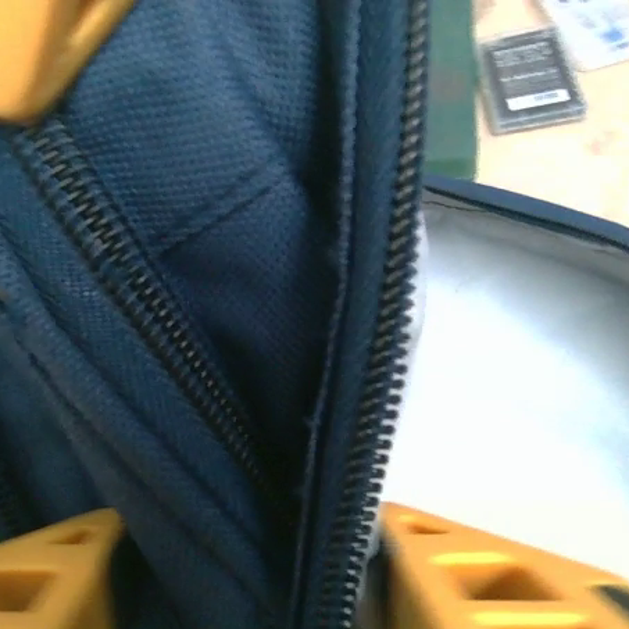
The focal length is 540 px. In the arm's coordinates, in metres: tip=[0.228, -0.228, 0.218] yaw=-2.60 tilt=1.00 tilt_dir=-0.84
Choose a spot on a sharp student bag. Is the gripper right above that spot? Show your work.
Sharp student bag: pixel (125, 285)
Going straight down, the gripper lands at: (243, 527)
Offset right in the image ≈ -0.002 m
Offset up in the image ≈ 0.021 m
Image right, in the arm's axes = (cos(yaw), sin(yaw)) = (cos(-2.60), sin(-2.60)) = (-0.857, -0.516)
Image up, in the arm's axes = (-sin(yaw), cos(yaw)) = (0.516, -0.857)
Move = offset right · image right + offset up · image up = -0.002 · (-0.857, -0.516) + 0.021 · (0.516, -0.857) = (0.013, -0.017) m
Goal = tip + move = (0.228, -0.228) + (0.013, -0.017) = (0.241, -0.245) m
Length of the move = √(0.013² + (-0.017)²) = 0.021 m
Lined up (within 0.02 m)? 0.021 ≥ 0.02, so no
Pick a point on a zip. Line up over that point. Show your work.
Zip: pixel (92, 221)
Going straight down, the gripper lands at: (243, 527)
Offset right in the image ≈ -0.003 m
Offset up in the image ≈ 0.025 m
Image right, in the arm's axes = (cos(yaw), sin(yaw)) = (cos(-2.60), sin(-2.60)) = (-0.857, -0.516)
Image up, in the arm's axes = (-sin(yaw), cos(yaw)) = (0.516, -0.857)
Move = offset right · image right + offset up · image up = -0.003 · (-0.857, -0.516) + 0.025 · (0.516, -0.857) = (0.015, -0.020) m
Goal = tip + move = (0.228, -0.228) + (0.015, -0.020) = (0.243, -0.248) m
Length of the move = √(0.015² + (-0.020)²) = 0.025 m
Already lined up (within 0.02 m)? 0.025 ≥ 0.02, so no
